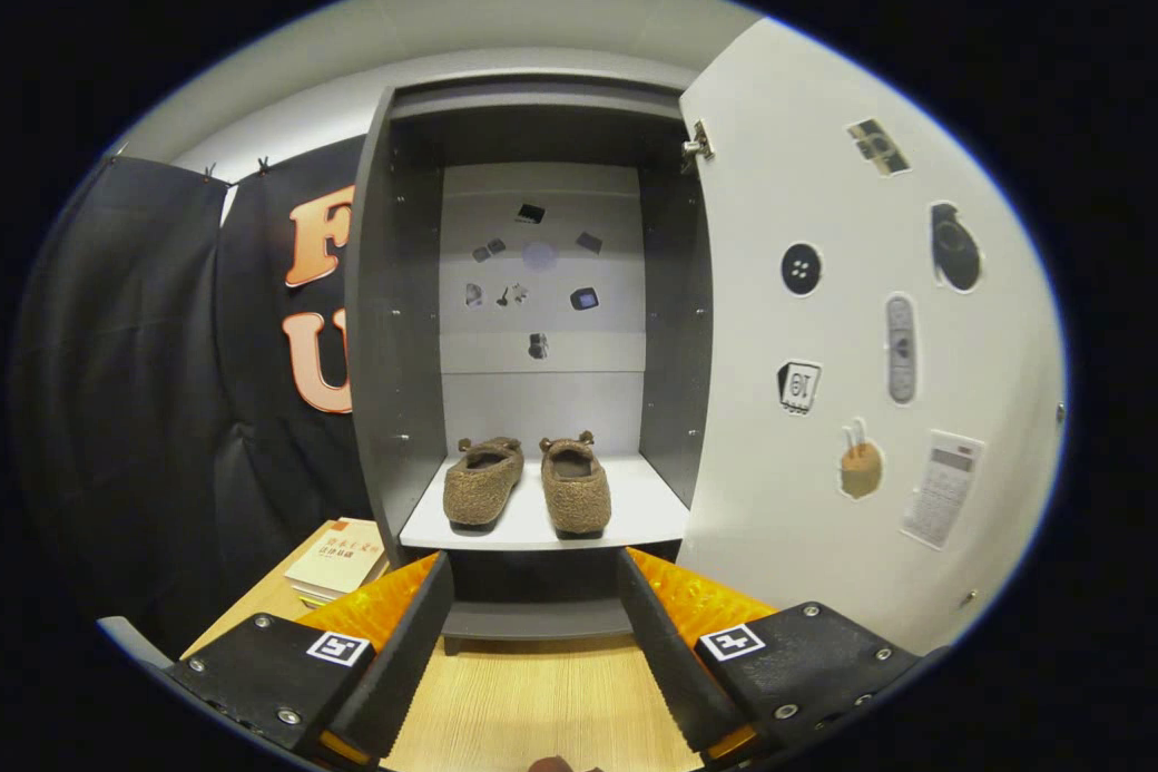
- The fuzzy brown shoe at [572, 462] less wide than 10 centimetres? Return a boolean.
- true
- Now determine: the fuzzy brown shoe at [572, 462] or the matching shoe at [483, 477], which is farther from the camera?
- The fuzzy brown shoe is further.
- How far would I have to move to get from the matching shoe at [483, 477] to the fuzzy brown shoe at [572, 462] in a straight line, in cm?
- They're about 12 centimetres apart.
